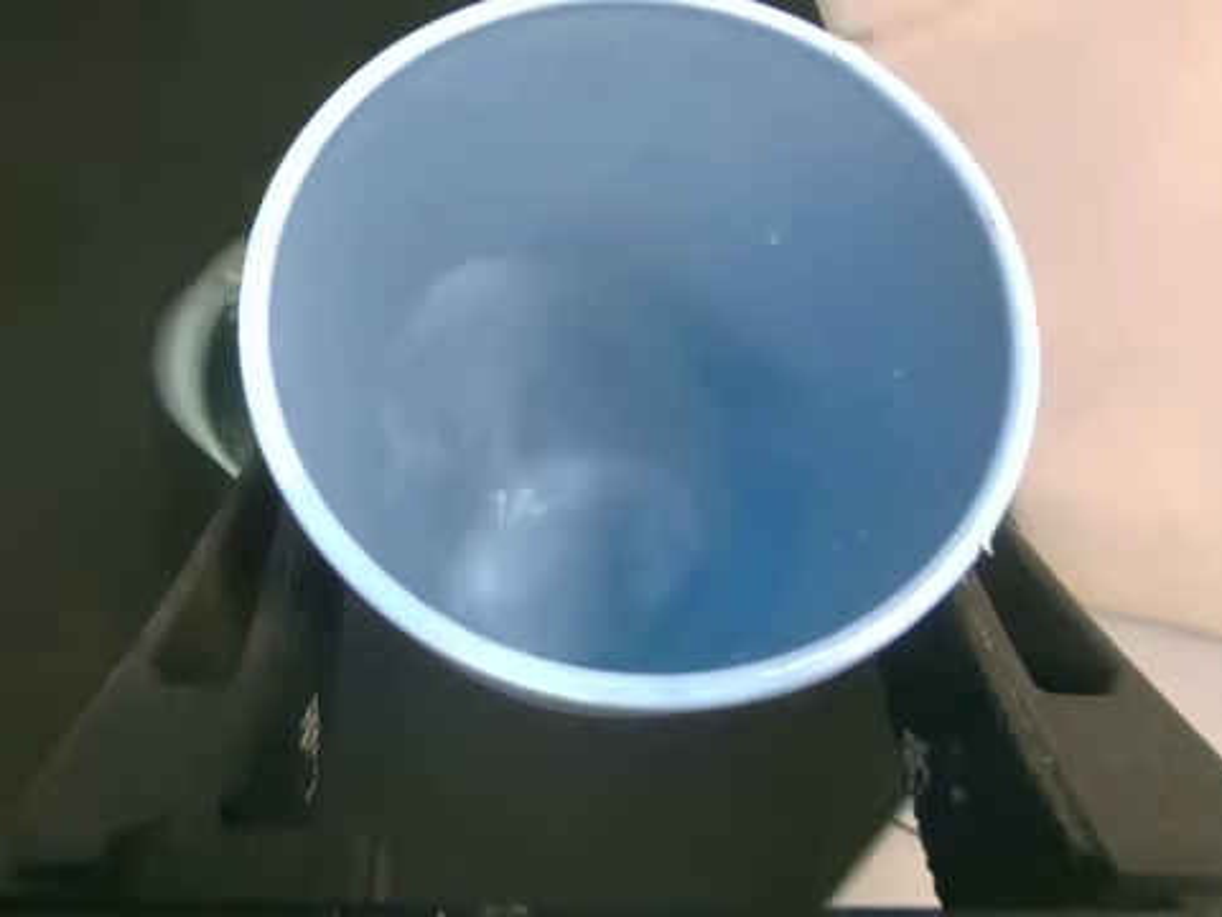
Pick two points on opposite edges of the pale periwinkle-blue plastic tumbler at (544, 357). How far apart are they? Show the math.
Real size ≈ 7.5 cm
Edge pixels: (243, 357), (1037, 357)
Size in pixels = 1037 − 243 = 794 px
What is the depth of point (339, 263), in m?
0.096
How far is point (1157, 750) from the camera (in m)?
0.070
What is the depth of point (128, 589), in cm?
28.2
